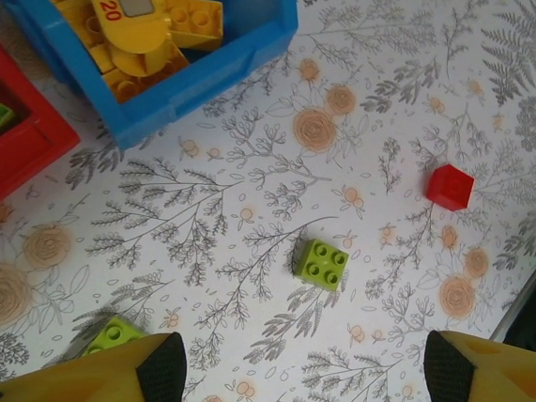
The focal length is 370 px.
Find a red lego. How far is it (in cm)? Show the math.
Pixel: (450, 186)
Opposite edges: (430, 177), (468, 196)
Size in pixels = sqrt((468 - 430)^2 + (196 - 177)^2) = 42 px
Physical size ≈ 3.7 cm
Depth = focal length * physical size / size in pixels = 370 * 3.7 / 42 = 32.6 cm
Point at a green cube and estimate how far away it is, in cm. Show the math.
Pixel: (323, 262)
Opposite edges: (302, 256), (343, 273)
Size in pixels = sqrt((343 - 302)^2 + (273 - 256)^2) = 44 px
Physical size ≈ 3.5 cm
Depth = focal length * physical size / size in pixels = 370 * 3.5 / 44 = 29.4 cm
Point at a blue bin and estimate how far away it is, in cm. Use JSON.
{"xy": [260, 17], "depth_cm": 27.5}
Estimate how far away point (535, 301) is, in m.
0.360
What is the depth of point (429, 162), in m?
0.353
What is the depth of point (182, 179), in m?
0.280
